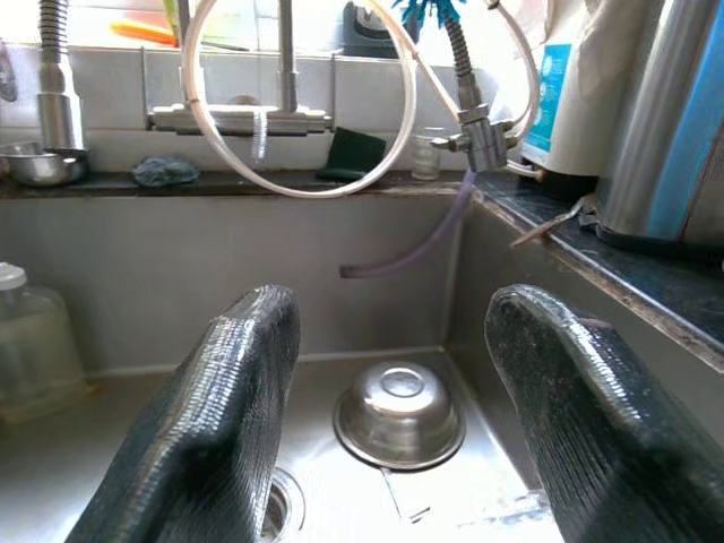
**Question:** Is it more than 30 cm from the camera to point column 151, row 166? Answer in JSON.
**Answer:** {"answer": true}

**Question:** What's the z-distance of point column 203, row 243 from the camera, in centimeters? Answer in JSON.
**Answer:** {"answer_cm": 49.7}

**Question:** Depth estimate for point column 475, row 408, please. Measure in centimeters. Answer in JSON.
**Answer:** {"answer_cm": 51.3}

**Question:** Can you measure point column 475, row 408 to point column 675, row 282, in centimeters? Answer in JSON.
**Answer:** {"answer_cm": 26.9}

